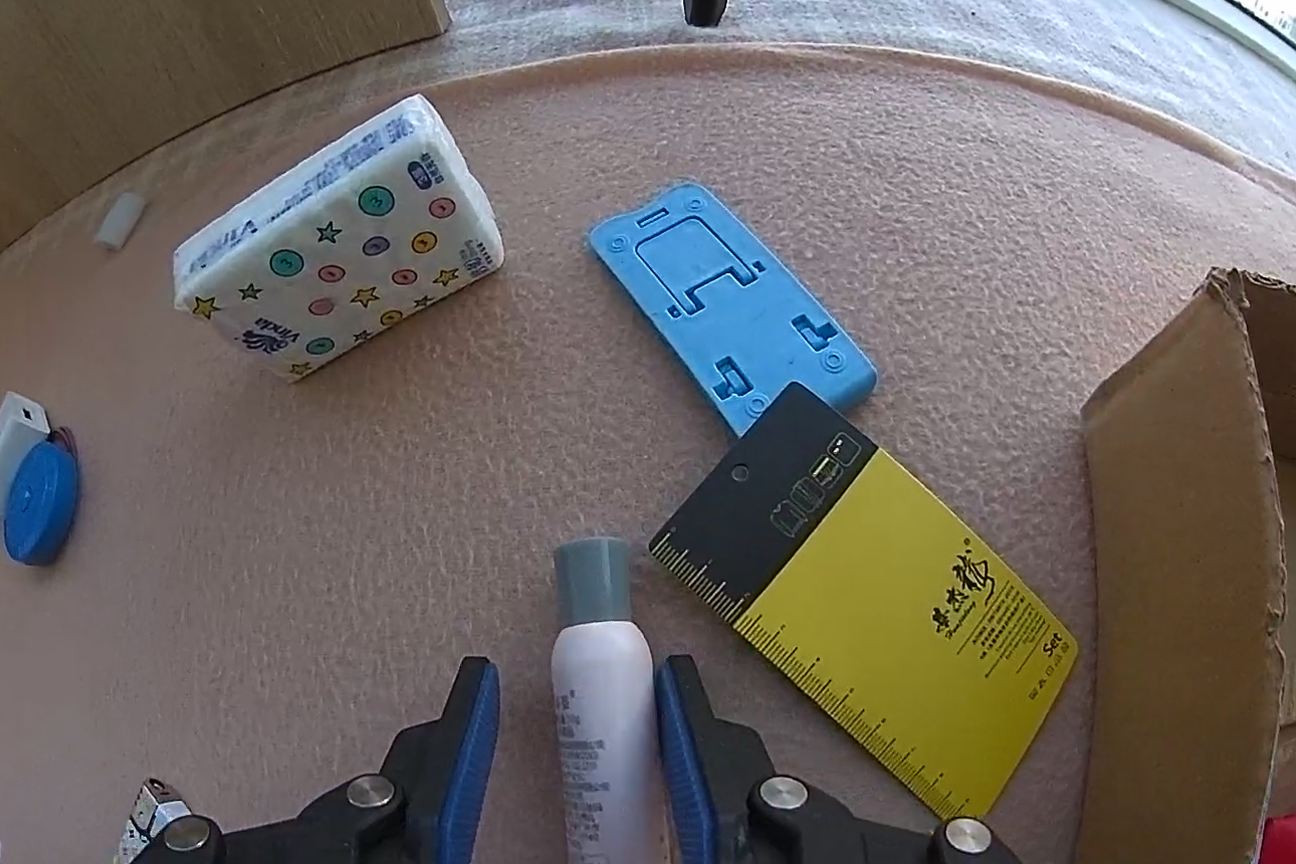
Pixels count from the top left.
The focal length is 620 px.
The true width of the grey cap at (591, 569) is 1.4 cm.
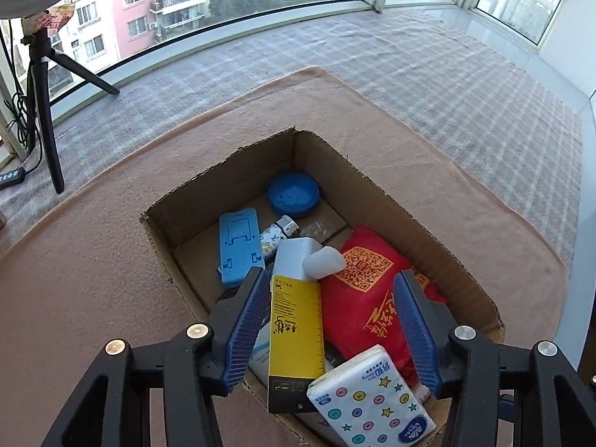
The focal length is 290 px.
The true width of the blue round lid at (294, 192) is 4.9 cm.
